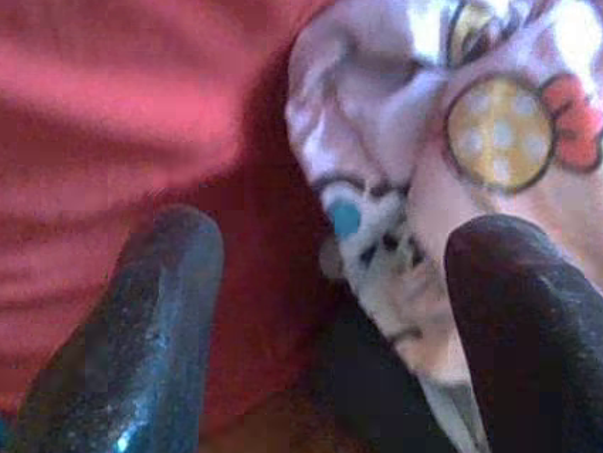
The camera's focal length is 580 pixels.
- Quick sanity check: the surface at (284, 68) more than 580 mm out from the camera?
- no
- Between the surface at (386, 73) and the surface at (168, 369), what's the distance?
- 321 mm
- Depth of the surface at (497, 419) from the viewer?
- 84 mm
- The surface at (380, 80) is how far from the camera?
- 357 mm
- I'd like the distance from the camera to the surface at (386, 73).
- 356 mm
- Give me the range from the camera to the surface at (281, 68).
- 357 mm
